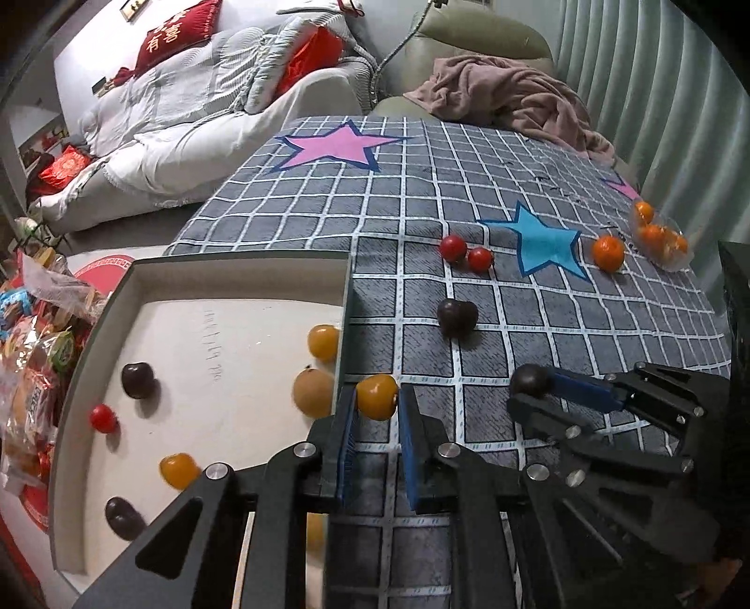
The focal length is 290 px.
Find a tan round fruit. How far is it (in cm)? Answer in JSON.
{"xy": [313, 385], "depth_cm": 14.3}
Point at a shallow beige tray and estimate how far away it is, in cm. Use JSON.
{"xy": [220, 326], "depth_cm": 18.6}
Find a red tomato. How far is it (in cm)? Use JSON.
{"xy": [451, 248], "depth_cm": 22.2}
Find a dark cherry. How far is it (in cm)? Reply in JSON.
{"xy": [139, 383], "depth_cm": 13.9}
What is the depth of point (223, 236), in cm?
24.9
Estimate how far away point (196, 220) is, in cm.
26.4
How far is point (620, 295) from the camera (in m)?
0.21
